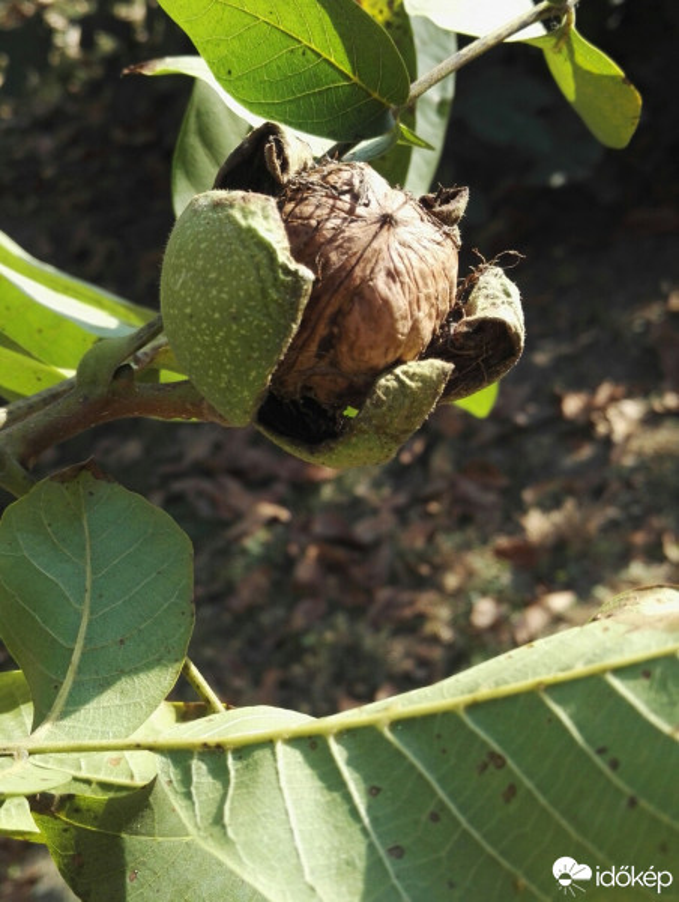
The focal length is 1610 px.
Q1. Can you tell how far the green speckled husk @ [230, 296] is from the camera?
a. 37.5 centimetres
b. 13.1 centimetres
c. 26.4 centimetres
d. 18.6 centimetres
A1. c

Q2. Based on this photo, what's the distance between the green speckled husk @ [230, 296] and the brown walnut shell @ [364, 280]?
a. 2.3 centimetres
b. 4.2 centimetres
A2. a

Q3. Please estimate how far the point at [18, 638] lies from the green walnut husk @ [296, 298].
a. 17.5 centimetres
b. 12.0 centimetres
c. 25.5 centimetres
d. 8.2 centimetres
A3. d

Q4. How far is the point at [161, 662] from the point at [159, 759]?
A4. 1.7 centimetres

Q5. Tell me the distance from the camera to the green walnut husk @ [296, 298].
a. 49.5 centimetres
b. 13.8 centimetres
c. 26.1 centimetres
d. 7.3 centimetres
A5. c

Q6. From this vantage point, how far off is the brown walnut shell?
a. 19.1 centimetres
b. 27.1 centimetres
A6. b

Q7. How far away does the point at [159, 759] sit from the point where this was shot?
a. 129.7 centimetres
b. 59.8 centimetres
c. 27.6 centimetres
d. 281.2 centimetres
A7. c

